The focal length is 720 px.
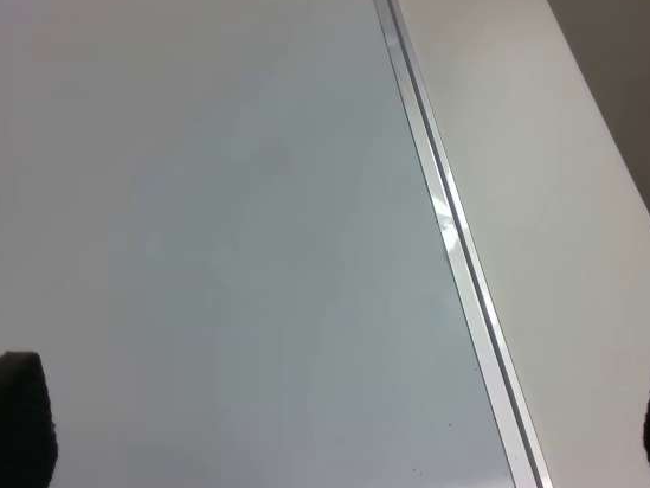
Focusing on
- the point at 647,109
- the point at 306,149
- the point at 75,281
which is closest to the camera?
the point at 75,281

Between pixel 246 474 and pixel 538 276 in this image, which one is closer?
pixel 246 474

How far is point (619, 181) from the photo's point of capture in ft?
1.59

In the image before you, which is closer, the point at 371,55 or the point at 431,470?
the point at 431,470

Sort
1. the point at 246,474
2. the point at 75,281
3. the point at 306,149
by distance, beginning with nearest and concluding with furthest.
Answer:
the point at 246,474 < the point at 75,281 < the point at 306,149

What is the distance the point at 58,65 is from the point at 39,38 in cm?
3.8

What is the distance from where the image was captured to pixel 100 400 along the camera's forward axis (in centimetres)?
38.9

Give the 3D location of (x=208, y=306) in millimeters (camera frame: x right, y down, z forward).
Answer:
(-68, 36, 424)

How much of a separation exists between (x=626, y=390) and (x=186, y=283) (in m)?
0.26

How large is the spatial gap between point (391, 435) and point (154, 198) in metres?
0.21

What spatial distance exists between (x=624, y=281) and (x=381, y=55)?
252mm

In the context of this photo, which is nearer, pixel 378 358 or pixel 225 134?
pixel 378 358

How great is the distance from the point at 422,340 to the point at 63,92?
1.040 ft

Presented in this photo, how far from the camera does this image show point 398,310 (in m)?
0.42

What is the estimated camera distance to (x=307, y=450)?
0.37 meters

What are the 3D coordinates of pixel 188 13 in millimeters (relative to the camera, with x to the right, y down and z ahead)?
(-110, -187, 588)

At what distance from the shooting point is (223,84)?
537mm

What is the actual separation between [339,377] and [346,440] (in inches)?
1.39

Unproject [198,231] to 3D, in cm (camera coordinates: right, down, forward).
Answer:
(-8.0, -0.8, 45.6)

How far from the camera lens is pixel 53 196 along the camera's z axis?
47.0 cm

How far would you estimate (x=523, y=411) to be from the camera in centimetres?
38.6

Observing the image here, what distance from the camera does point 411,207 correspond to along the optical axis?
1.539ft

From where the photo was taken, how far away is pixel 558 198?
47.5 cm
